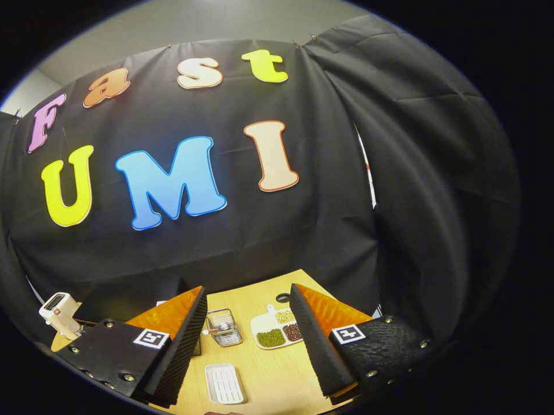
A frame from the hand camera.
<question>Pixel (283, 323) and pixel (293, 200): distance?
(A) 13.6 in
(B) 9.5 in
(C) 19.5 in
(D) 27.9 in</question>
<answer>(C) 19.5 in</answer>
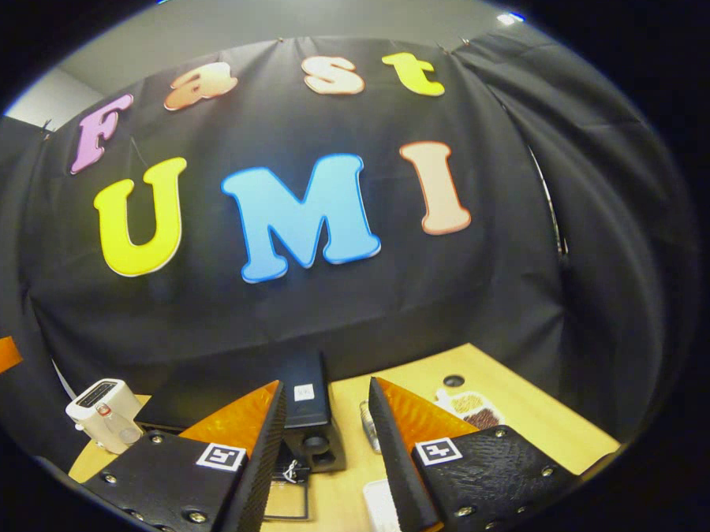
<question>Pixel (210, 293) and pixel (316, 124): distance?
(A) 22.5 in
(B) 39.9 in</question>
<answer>(A) 22.5 in</answer>
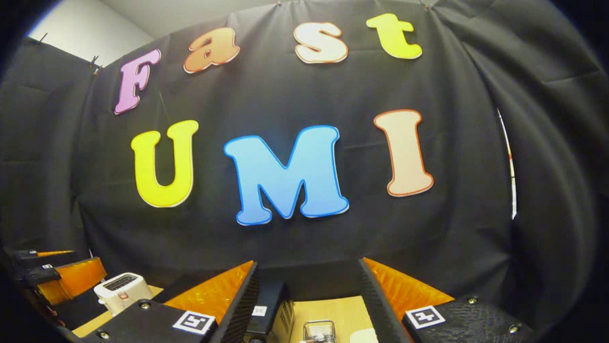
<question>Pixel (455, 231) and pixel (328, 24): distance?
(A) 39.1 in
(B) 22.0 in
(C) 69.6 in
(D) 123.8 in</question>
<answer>(A) 39.1 in</answer>
